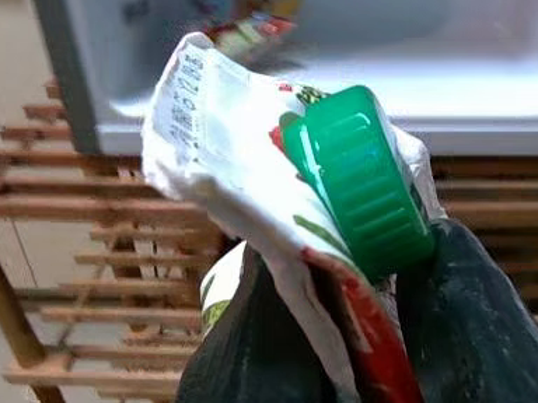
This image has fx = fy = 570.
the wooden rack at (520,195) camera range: 403 millimeters
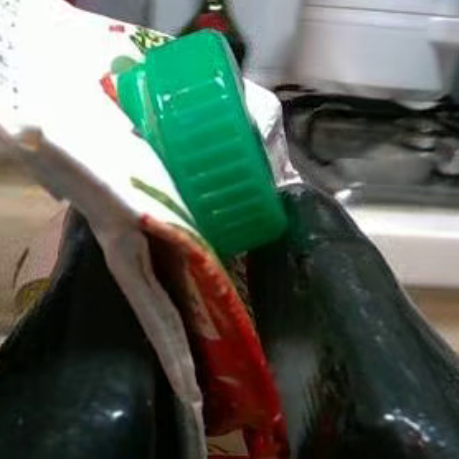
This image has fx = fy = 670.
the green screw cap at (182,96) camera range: 74 millimeters
